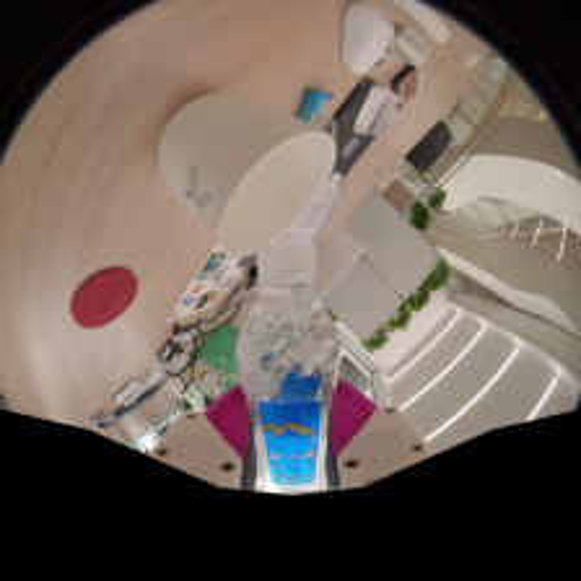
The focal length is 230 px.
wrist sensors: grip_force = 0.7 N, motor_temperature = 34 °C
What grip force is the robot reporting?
The reported grip force is 0.7 N.
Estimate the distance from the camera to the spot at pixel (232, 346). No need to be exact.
Roughly 0.7 metres
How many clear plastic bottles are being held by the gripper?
Just one
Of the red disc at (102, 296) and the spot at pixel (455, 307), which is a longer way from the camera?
The spot at pixel (455, 307)
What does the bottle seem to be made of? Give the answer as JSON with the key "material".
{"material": "clear plastic"}
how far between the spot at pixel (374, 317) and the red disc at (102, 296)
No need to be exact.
Roughly 2.9 metres
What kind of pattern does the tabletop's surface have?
Wood grain
